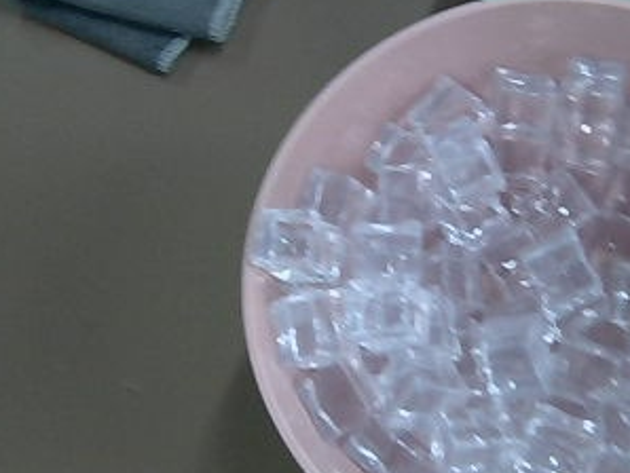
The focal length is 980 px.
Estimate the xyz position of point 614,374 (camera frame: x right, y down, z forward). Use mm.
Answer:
(104, 48, 331)

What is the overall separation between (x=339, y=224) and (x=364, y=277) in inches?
0.81

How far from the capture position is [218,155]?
0.45 meters

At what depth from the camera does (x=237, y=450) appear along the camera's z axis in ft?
1.32

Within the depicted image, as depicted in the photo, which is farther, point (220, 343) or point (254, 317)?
point (220, 343)

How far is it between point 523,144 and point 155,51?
0.628 ft

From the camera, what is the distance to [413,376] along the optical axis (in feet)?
1.10

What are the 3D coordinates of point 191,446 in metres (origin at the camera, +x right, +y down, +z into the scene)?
(-0.050, 0.087, 0.406)

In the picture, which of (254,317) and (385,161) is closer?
(254,317)

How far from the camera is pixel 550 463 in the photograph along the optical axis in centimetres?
31.4

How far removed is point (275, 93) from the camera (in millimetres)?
457

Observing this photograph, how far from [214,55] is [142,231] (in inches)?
3.59

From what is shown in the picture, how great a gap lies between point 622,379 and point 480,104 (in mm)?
112

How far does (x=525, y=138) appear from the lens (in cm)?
36.2

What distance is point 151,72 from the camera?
0.47 metres

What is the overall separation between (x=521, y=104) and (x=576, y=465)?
13.4cm

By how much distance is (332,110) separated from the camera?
342mm

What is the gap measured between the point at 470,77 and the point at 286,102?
4.73 inches

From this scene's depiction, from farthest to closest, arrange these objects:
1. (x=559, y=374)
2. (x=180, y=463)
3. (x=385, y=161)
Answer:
(x=180, y=463) → (x=385, y=161) → (x=559, y=374)

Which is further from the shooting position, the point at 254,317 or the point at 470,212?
the point at 470,212

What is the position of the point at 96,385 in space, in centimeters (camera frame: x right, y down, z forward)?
(-9.2, 6.4, 42.5)

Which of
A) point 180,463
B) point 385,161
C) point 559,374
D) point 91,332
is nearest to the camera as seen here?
point 559,374

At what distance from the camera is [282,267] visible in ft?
1.09
